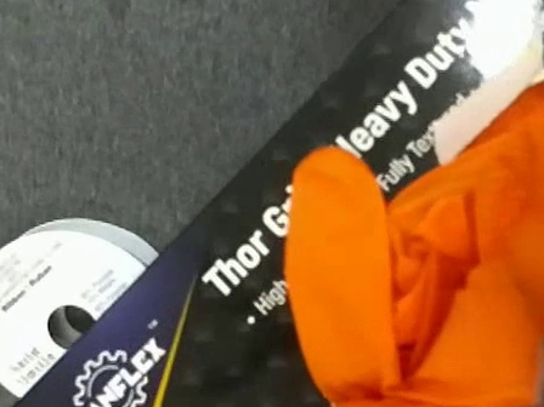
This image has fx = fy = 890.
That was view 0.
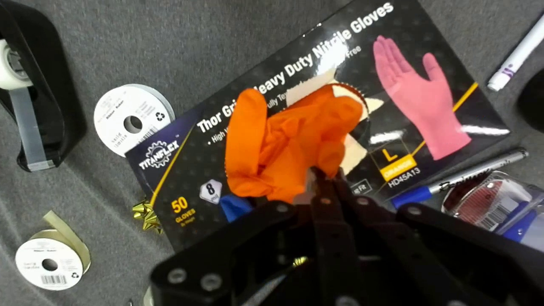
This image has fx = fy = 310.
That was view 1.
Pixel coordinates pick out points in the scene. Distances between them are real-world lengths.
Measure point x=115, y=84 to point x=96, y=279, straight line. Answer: I'd say 10.9 inches.
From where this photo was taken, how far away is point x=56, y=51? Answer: 12.5 inches.
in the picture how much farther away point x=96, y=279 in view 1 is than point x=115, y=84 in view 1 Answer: Roughly 3.6 inches farther from the camera.
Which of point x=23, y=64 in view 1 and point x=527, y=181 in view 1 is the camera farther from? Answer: Farther: point x=527, y=181 in view 1
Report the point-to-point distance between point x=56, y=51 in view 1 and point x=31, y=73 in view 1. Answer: Roughly 1.7 inches in a straight line.
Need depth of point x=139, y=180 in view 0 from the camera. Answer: That's 15.0 inches.
